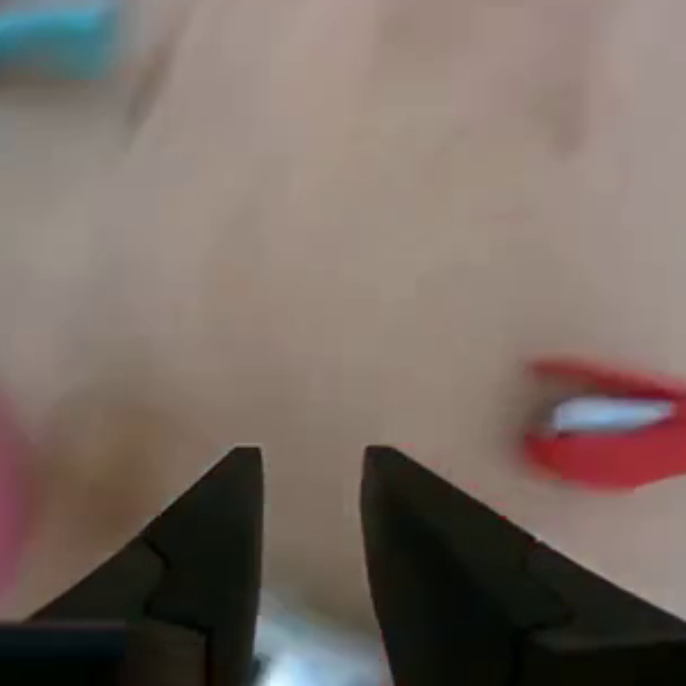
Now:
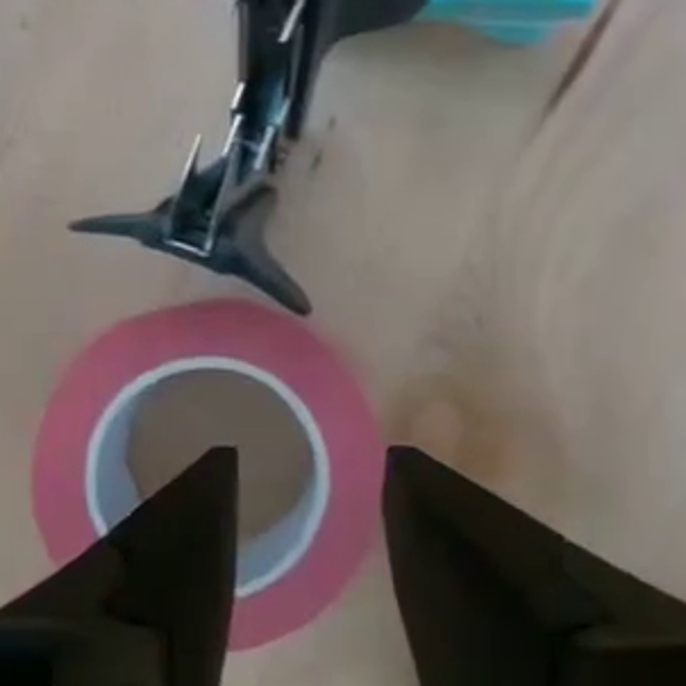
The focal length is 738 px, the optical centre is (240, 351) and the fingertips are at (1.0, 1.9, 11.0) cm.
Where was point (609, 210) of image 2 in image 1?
[207, 208]
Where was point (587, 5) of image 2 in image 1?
[103, 32]
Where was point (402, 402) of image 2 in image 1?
[55, 424]
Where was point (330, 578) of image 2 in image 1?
out of view
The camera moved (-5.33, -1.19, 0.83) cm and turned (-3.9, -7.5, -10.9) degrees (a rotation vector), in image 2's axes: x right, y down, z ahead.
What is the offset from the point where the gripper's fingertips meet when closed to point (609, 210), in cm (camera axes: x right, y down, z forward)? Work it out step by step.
In image 1: (207, 208)
Lens distortion: small
Corrected for the turn = (207, 208) rotated by (3.9, 7.5, 10.9) degrees = (337, 160)
Parallax in x = 337 − 609 = -272 px
Pixels from centre = 337 − 240 = 97 px
Depth = (focal length × move right − pixels from centre × move ahead) / parallax = (738 × (-5.33) − 97 × 0.83) / (-272) = (-3933.54 − 80.51) / (-272) = -4014.05 / (-272) = 14.8 cm
Right of the camera = (x − centre x) × depth / focal length = (609 − 240) × 14.8 / 738 = 7.4 cm
Down from the camera = (y − centre y) × depth / focal length = (210 − 351) × 14.8 / 738 = -2.8 cm
From the fingertips = (right, down, depth) − fingertips = (7.4, -2.8, 14.8) − (1.0, 1.9, 11.0) = (6.4, -4.7, 3.8) cm
Would the fingertips close on that exact spot? no
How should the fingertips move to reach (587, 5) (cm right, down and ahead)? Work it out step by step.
In image 1: (103, 32)
Lens distortion: small
Corrected for the turn = (103, 32) rotated by (3.9, 7.5, 10.9) degrees = (266, -37)
Parallax in x = 266 − 587 = -321 px
Pixels from centre = 266 − 240 = 26 px
Depth = (focal length × move right − pixels from centre × move ahead) / parallax = (738 × (-5.33) − 26 × 0.83) / (-321) = (-3933.54 − 21.58) / (-321) = -3955.12 / (-321) = 12.3 cm
Right of the camera = (x − centre x) × depth / focal length = (587 − 240) × 12.3 / 738 = 5.8 cm
Down from the camera = (y − centre y) × depth / focal length = (5 − 351) × 12.3 / 738 = -5.8 cm
From the fingertips = (right, down, depth) − fingertips = (5.8, -5.8, 12.3) − (1.0, 1.9, 11.0) = (4.8, -7.7, 1.3) cm
Would the fingertips close on that exact spot? no
